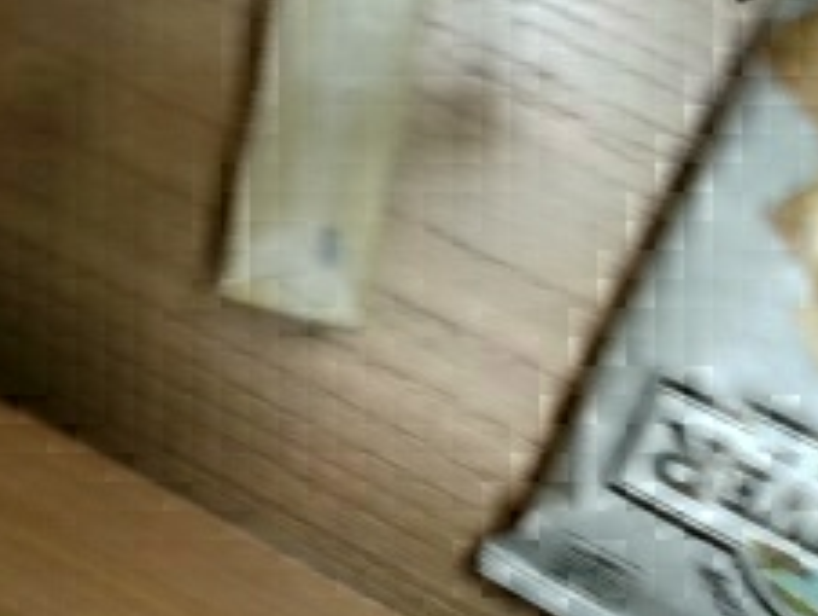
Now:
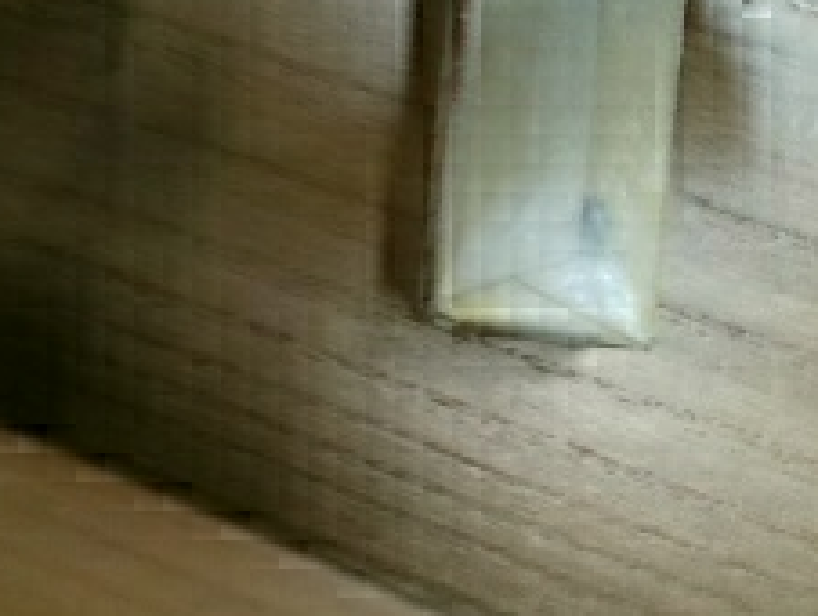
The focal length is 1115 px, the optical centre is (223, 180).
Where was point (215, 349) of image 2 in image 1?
[81, 302]
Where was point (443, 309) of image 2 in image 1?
[226, 294]
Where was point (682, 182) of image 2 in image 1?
[418, 215]
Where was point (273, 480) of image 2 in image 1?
[113, 397]
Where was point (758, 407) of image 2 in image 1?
[452, 377]
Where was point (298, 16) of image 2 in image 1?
[165, 65]
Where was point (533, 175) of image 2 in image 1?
[295, 211]
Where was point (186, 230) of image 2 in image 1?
[68, 214]
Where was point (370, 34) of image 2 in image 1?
[216, 84]
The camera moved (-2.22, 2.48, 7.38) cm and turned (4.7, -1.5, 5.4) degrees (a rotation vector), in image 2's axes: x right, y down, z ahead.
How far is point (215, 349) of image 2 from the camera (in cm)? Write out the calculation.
Match in image 1: (81, 302)
Lens distortion: small
With the camera's turn undone = (81, 302) rotated by (-4.7, 1.5, -5.4) degrees = (125, 407)
Shift in x = 125 − 215 = -90 px
Pixels from centre = 125 − 223 = -98 px
Depth = (focal length × move right − pixels from centre × move ahead) ÷ shift = (1115 × (-2.22) − (-98) × 7.38) ÷ (-90) = (-2475.3 − (-723.24)) ÷ (-90) = -1752.06 ÷ (-90) = 19.5 cm
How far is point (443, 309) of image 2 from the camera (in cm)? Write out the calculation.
Match in image 1: (226, 294)
Lens distortion: small
With the camera's turn undone = (226, 294) rotated by (-4.7, 1.5, -5.4) degrees = (271, 385)
Shift in x = 271 − 443 = -172 px
Pixels from centre = 271 − 223 = 48 px
Depth = (focal length × move right − pixels from centre × move ahead) ÷ shift = (1115 × (-2.22) − 48 × 7.38) ÷ (-172) = (-2475.3 − 354.24) ÷ (-172) = -2829.54 ÷ (-172) = 16.5 cm
